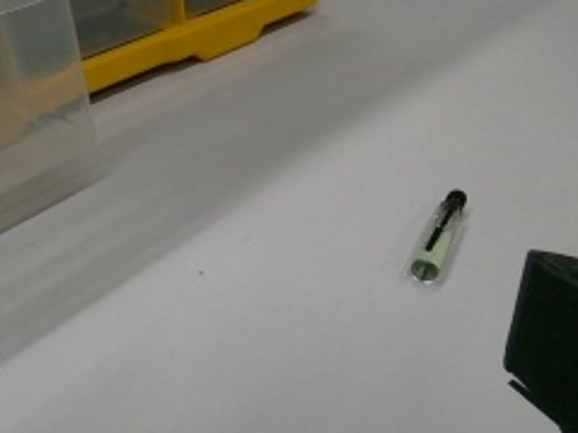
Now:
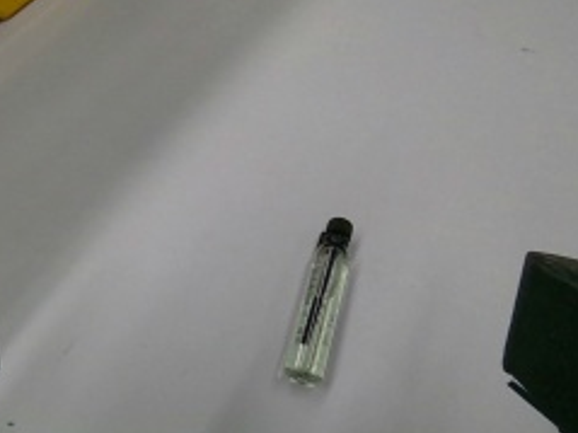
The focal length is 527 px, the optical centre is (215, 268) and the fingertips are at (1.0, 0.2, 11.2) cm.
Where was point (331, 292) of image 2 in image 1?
[449, 228]
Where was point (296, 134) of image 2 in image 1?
[426, 146]
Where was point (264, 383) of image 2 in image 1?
[393, 274]
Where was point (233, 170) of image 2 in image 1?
[376, 160]
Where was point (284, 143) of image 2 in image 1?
[416, 150]
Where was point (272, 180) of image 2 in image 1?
[405, 168]
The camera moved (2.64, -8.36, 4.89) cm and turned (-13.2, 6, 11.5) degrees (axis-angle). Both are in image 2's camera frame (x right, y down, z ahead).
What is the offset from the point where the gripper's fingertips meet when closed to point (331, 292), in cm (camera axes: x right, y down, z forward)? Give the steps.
Same point in image 1: (449, 228)
Lens distortion: small
Without the rotation = (449, 228) rotated by (13.2, -6, -11.5) degrees = (372, 64)
Shift in y = 64 − 292 = -228 px
Pixels from centre = 64 − 268 = -204 px
Depth = (focal length × move down − pixels from centre × move ahead) ÷ shift = (527 × (-8.36) − (-204) × 4.89) ÷ (-228) = (-4405.72 − (-997.56)) ÷ (-228) = -3408.16 ÷ (-228) = 14.9 cm
Right of the camera = (x − centre x) × depth ÷ focal length = (331 − 215) × 14.9 ÷ 527 = 3.3 cm
Down from the camera = (y − centre y) × depth ÷ focal length = (292 − 268) × 14.9 ÷ 527 = 0.7 cm
Offset = (right, down, depth) − fingertips = (3.3, 0.7, 14.9) − (1.0, 0.2, 11.2) = (2.3, 0.5, 3.7) cm
Would closing now pinch that exact spot? no
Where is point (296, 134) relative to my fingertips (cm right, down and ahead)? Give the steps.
Same point in image 1: (426, 146)
Lens distortion: small
Without the rotation = (426, 146) rotated by (13.2, -6, -11.5) degrees = (338, -22)
Shift in y = -22 − 134 = -156 px
Pixels from centre = -22 − 268 = -290 px
Depth = (focal length × move down − pixels from centre × move ahead) ÷ shift = (527 × (-8.36) − (-290) × 4.89) ÷ (-156) = (-4405.72 − (-1418.1)) ÷ (-156) = -2987.62 ÷ (-156) = 19.2 cm
Right of the camera = (x − centre x) × depth ÷ focal length = (296 − 215) × 19.2 ÷ 527 = 3.0 cm
Down from the camera = (y − centre y) × depth ÷ focal length = (134 − 268) × 19.2 ÷ 527 = -4.9 cm
Offset = (right, down, depth) − fingertips = (3.0, -4.9, 19.2) − (1.0, 0.2, 11.2) = (2.0, -5.1, 8.0) cm
Would closing now pinch that exact spot? no
